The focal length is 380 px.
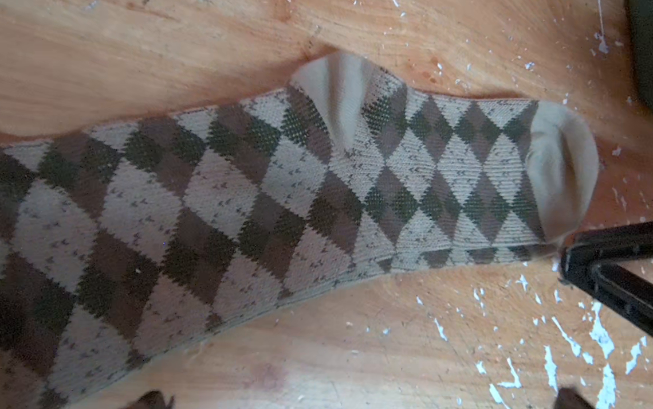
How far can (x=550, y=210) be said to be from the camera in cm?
21.5

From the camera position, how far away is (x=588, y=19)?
0.269m

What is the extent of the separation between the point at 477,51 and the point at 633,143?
5.83 inches

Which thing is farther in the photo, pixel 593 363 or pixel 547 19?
pixel 547 19

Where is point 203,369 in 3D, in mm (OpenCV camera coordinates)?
(-49, 62, 162)

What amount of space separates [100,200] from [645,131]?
0.355m

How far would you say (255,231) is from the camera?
6.49 inches

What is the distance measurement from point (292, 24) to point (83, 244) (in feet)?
0.422

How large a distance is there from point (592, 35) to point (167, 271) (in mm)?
317

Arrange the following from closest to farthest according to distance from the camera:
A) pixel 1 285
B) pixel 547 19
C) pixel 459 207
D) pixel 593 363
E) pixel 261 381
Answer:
pixel 1 285, pixel 261 381, pixel 459 207, pixel 593 363, pixel 547 19

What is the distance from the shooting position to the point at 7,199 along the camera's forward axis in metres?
0.138

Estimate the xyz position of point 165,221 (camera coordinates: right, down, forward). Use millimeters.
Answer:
(-61, 6, 154)

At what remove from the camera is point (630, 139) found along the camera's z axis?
0.269 metres

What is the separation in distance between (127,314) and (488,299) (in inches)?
6.90

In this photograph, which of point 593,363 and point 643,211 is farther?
point 643,211

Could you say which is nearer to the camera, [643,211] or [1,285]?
[1,285]

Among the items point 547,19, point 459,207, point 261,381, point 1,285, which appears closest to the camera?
point 1,285

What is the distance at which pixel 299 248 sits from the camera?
0.166 m

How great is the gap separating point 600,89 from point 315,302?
25.2 centimetres

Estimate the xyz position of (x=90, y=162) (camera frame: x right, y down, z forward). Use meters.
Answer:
(-0.086, -0.015, 0.147)

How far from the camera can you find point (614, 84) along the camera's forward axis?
0.270 m

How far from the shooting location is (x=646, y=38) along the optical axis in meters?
0.268

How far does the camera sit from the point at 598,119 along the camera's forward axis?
25.9 cm
